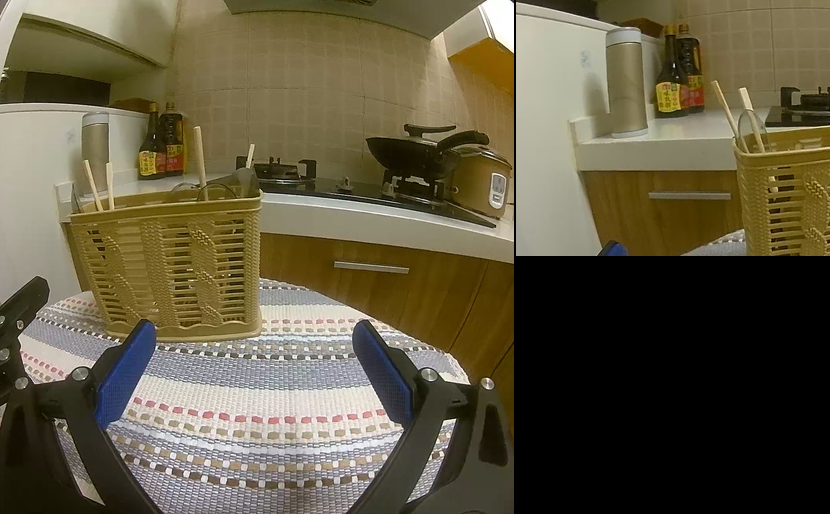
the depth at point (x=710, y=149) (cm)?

41.7 cm

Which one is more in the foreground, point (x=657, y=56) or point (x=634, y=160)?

Point (x=634, y=160)

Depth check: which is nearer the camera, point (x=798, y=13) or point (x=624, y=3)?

Point (x=798, y=13)

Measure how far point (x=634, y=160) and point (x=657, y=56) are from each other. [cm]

50.9 cm

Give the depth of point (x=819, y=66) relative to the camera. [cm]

85.5 cm

